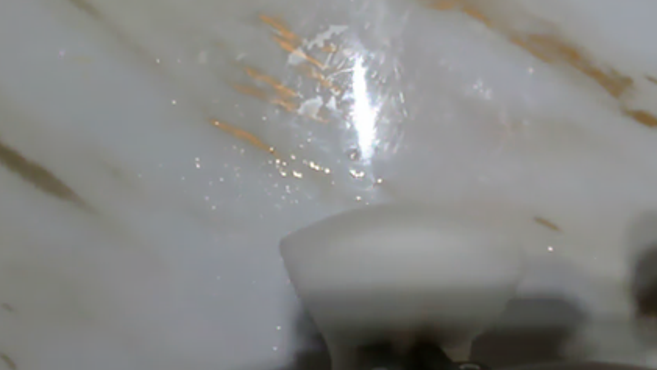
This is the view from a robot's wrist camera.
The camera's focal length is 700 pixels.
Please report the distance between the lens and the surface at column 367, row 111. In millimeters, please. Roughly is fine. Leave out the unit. 243
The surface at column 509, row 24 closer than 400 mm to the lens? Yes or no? Yes.
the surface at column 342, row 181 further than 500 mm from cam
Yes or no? No.
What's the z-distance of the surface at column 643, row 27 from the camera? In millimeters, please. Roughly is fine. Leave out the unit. 243
